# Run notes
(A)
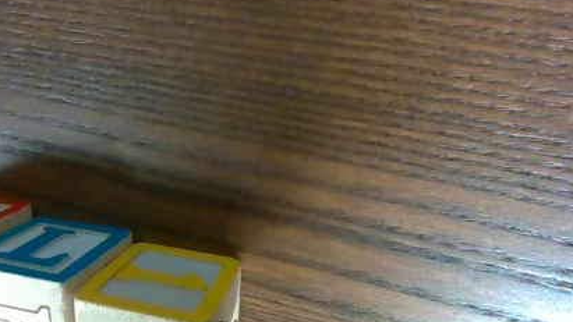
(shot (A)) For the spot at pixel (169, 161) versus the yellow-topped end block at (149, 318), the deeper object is the spot at pixel (169, 161).
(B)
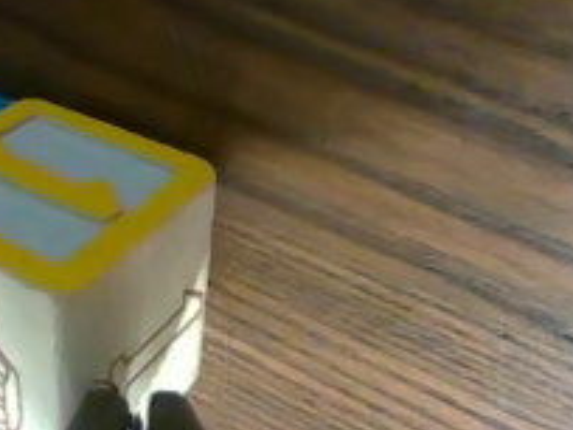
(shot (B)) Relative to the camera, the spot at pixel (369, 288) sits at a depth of 11.4 cm.
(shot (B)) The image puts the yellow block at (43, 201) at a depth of 9.6 cm.
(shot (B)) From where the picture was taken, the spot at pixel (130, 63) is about 11.1 cm away.
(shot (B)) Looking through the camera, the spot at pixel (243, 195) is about 11.4 cm away.
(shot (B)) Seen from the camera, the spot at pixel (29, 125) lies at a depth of 10.9 cm.
